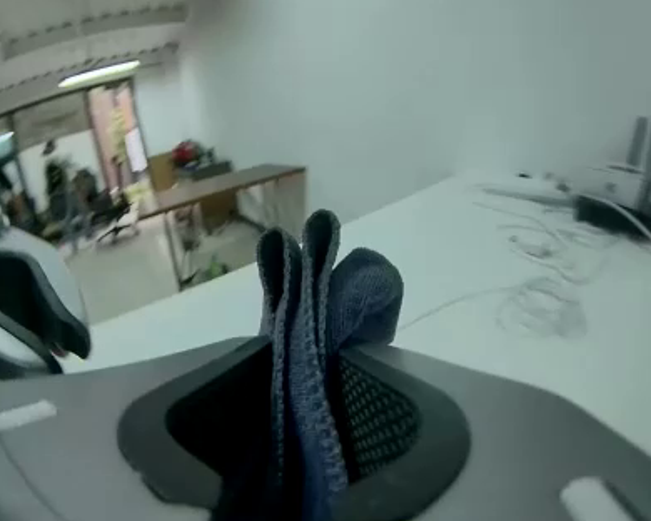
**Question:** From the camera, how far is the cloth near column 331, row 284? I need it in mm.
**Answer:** Somewhere near 102 millimetres.

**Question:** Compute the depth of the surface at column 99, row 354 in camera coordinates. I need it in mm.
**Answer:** 279 millimetres from the camera.

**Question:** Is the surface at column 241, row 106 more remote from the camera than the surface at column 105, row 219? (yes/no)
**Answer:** No.

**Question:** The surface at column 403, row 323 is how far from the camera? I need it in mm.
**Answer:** The surface at column 403, row 323 sits about 288 millimetres away.

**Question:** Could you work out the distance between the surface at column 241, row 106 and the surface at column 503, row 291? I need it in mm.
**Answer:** Around 2055 millimetres.

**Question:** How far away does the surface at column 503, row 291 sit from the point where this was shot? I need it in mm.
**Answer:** That's 293 millimetres.

